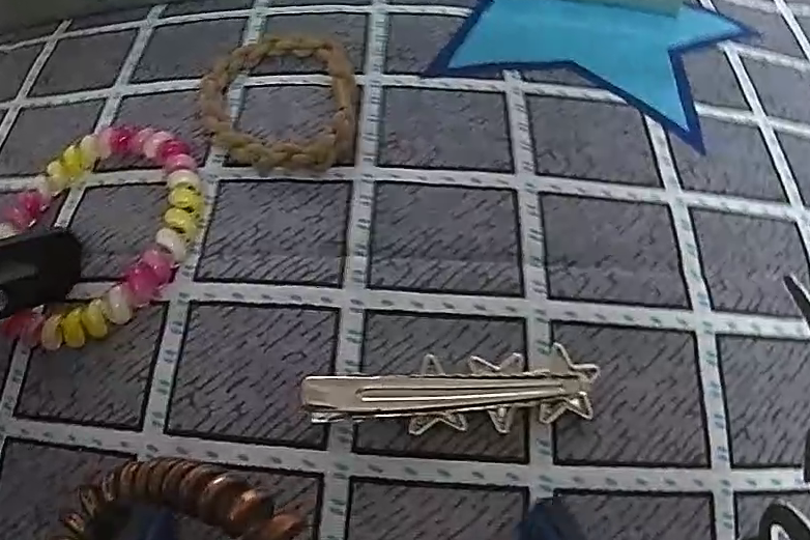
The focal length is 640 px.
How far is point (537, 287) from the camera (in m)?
0.147
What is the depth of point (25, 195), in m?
0.169
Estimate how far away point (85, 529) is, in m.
0.125
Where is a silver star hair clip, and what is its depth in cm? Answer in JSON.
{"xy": [445, 392], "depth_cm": 13.1}
